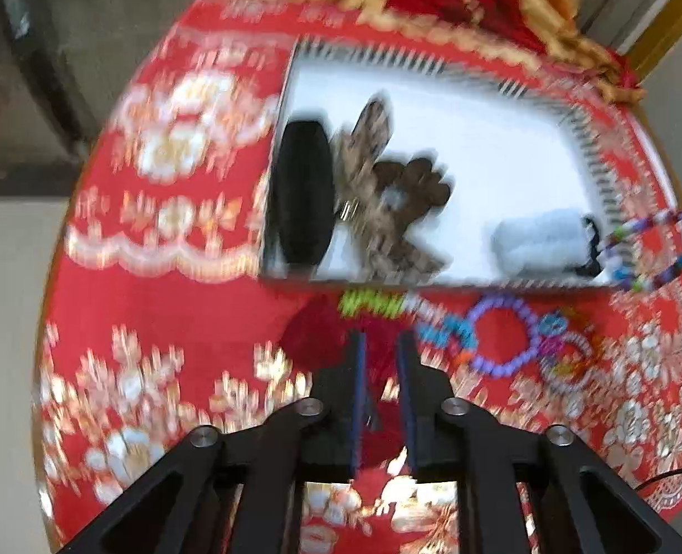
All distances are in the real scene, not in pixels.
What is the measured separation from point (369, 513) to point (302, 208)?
19.7 centimetres

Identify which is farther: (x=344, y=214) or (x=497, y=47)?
(x=497, y=47)

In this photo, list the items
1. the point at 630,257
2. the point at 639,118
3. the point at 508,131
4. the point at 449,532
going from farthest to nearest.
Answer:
the point at 639,118
the point at 508,131
the point at 630,257
the point at 449,532

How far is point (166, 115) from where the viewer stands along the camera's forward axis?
0.848 feet

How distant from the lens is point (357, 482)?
0.192m

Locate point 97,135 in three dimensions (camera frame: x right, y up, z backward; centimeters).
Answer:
(-93.6, 50.5, -97.1)

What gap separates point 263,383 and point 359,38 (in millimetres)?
374

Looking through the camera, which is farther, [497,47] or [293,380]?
[497,47]

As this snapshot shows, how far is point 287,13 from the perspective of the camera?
0.338 m

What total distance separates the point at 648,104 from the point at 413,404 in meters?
1.056

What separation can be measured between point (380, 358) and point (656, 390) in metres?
0.323

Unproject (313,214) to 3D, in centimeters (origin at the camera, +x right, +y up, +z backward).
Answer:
(-1.6, 3.5, -19.5)

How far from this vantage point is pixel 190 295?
216 millimetres

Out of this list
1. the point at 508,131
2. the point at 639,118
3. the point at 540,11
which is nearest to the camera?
the point at 508,131

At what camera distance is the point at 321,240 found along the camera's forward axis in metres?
0.196

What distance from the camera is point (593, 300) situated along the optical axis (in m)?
0.261

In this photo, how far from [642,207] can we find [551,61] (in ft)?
0.918

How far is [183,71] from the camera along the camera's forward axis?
0.278 m

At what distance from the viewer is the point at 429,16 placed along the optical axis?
36.3 centimetres

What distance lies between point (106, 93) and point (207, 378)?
3.611ft

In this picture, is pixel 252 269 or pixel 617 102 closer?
pixel 252 269

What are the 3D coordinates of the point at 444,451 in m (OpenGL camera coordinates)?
(0.023, -0.040, -0.069)

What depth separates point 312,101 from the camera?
0.923 feet
